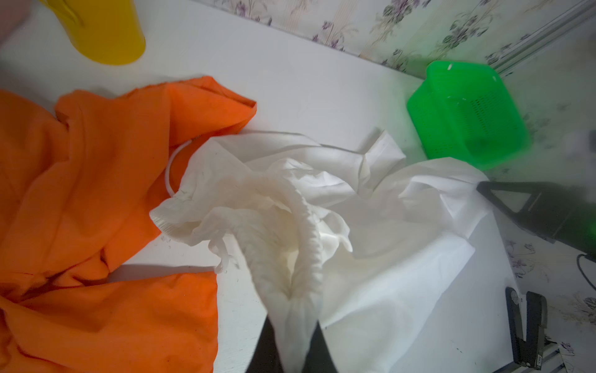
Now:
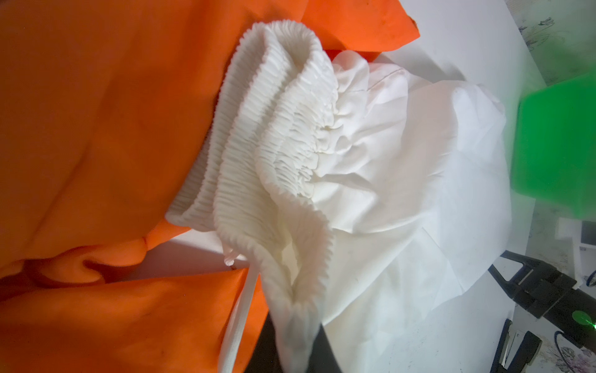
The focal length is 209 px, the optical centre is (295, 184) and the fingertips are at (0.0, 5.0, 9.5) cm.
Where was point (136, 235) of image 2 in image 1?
[96, 259]
